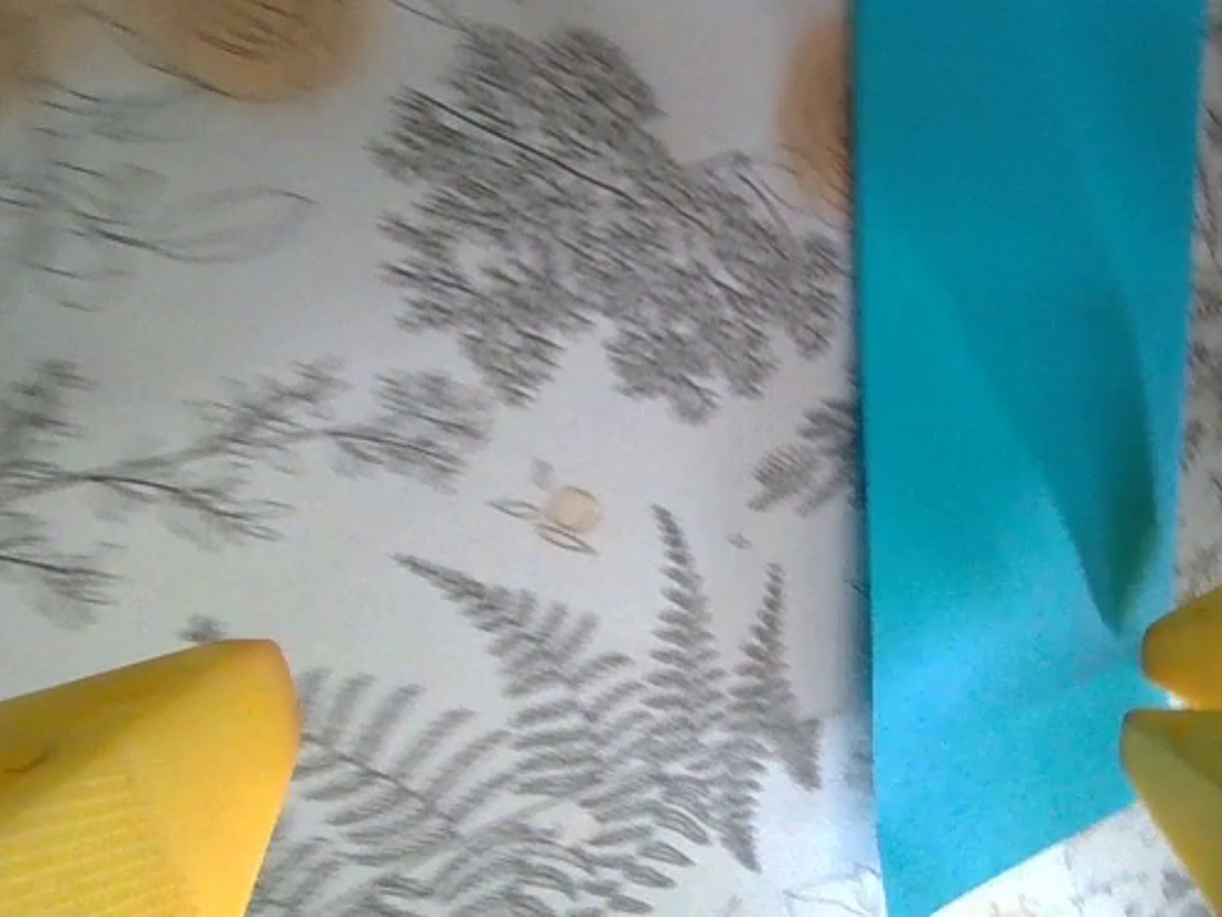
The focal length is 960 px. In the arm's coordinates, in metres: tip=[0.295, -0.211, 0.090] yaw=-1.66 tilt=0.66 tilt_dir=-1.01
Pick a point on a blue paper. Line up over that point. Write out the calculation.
Blue paper: at (1028, 92)
Spot straight below the gripper: (527, 512)
Offset right in the picture ≈ 0.108 m
Offset up in the picture ≈ 0.075 m
Picture right, in the arm's axes = (cos(yaw), sin(yaw)) = (cos(-1.66), sin(-1.66)) = (-0.089, -0.996)
Picture up, in the arm's axes = (-sin(yaw), cos(yaw)) = (0.996, -0.089)
Move = offset right * picture right + offset up * picture up = 0.108 * (-0.089, -0.996) + 0.075 * (0.996, -0.089) = (0.065, -0.114) m
Goal = tip + move = (0.295, -0.211) + (0.065, -0.114) = (0.360, -0.325) m
Distance to move = sqrt(0.065^2 + (-0.114)^2) = 0.131 m
Lined up to begin with (within 0.02 m)? 0.131 >= 0.02, so no
